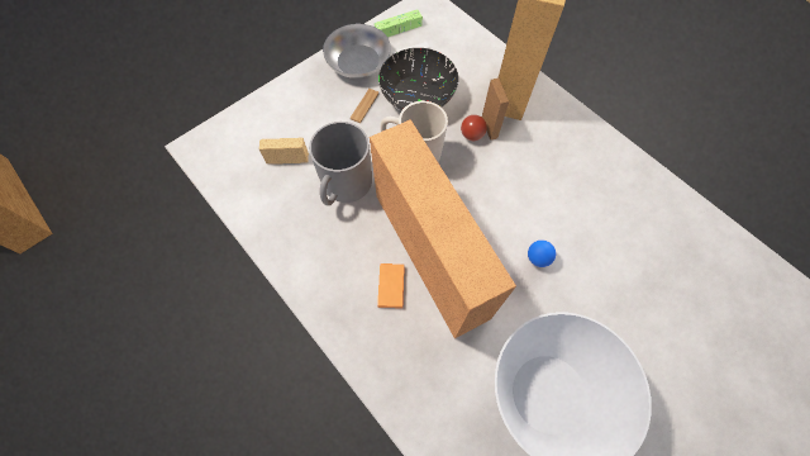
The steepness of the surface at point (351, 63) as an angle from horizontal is 0°.
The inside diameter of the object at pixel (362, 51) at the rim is 11.8 centimeters.
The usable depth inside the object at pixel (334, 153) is 9.4 centimeters.
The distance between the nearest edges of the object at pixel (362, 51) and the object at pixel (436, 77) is 0.9 centimeters.
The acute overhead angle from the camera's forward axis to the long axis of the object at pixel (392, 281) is 2°.
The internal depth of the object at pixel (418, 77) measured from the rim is 4.1 centimeters.
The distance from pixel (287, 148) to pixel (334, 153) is 7.3 centimeters.
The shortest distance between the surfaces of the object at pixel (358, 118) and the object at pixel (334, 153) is 7.4 centimeters.
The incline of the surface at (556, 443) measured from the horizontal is 61°.
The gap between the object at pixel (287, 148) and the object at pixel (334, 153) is 3.3 centimeters.
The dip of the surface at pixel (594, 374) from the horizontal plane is 61°.
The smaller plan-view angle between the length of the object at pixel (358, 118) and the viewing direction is 26°.
